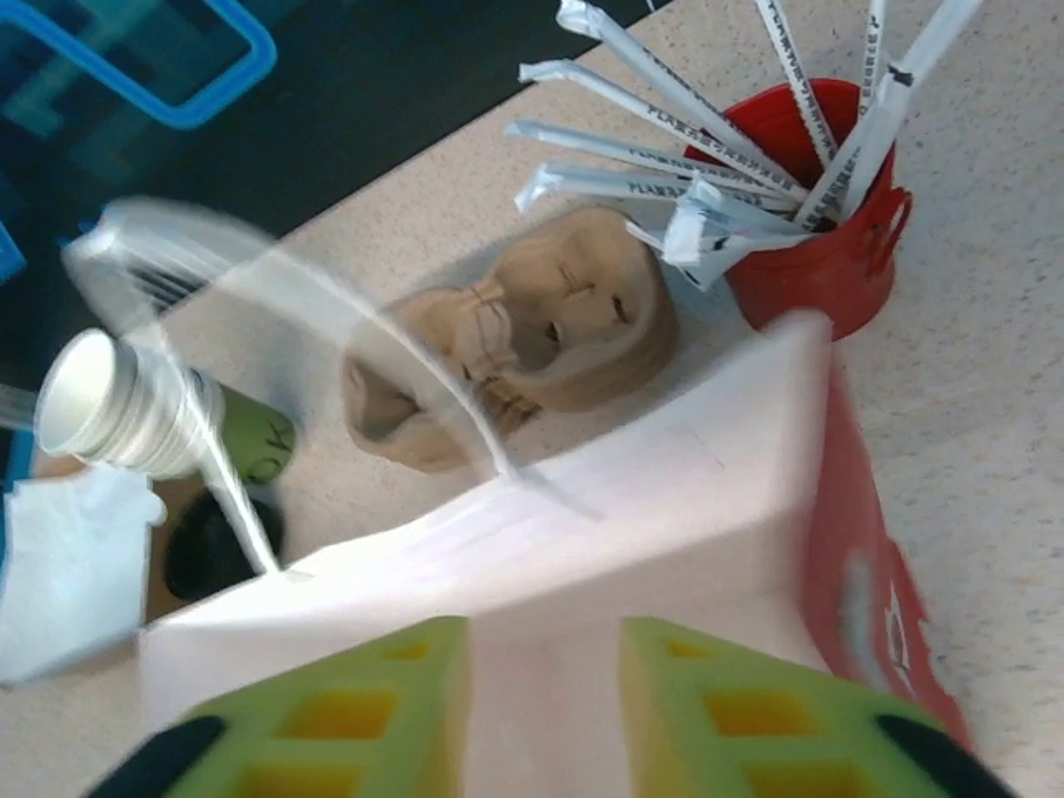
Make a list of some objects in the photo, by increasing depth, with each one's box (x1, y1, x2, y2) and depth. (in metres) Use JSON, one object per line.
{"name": "paper-wrapped straw", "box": [858, 0, 888, 116], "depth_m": 0.265}
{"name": "paper-wrapped straw", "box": [514, 163, 690, 213], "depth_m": 0.277}
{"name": "paper-wrapped straw", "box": [756, 0, 838, 168], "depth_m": 0.308}
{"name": "paper-wrapped straw", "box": [505, 120, 785, 196], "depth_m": 0.309}
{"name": "brown cardboard cup carrier", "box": [342, 208, 678, 470], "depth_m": 0.412}
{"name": "white paper cup", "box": [35, 329, 133, 456], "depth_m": 0.463}
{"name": "blue plastic frame", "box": [0, 0, 278, 130], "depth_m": 0.512}
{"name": "green cup", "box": [218, 384, 296, 485], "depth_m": 0.526}
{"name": "black round object", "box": [163, 490, 284, 602], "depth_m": 0.540}
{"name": "white napkin", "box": [0, 466, 165, 685], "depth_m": 0.642}
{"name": "blue plastic frame", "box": [0, 223, 25, 284], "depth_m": 0.659}
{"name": "blue plastic frame", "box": [0, 431, 35, 589], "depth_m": 0.882}

